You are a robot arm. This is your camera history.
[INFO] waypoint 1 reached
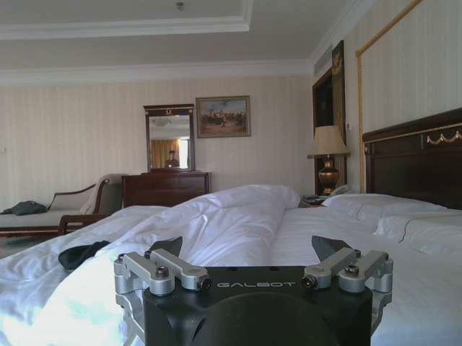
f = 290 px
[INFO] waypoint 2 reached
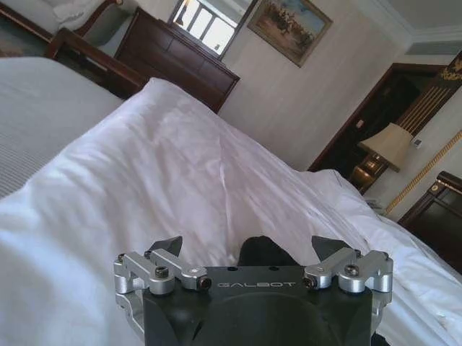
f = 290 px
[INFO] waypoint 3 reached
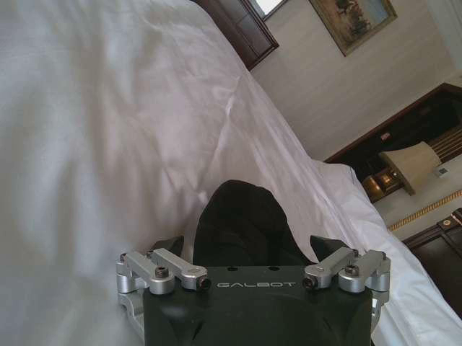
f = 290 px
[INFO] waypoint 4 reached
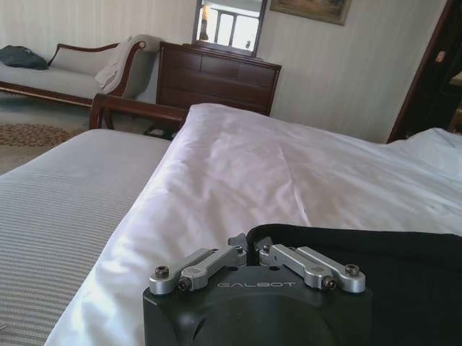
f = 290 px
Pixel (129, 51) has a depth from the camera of 2.4 m.
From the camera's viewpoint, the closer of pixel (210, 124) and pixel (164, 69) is pixel (210, 124).
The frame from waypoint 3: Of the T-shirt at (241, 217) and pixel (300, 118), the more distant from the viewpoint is pixel (300, 118).
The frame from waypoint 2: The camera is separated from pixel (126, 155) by 0.6 m.
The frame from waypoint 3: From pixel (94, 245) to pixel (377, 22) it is 3.6 m.
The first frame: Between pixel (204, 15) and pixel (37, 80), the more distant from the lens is pixel (37, 80).
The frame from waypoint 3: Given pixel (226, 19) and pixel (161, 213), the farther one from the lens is pixel (226, 19).
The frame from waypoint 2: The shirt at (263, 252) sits 0.5 m from the camera.
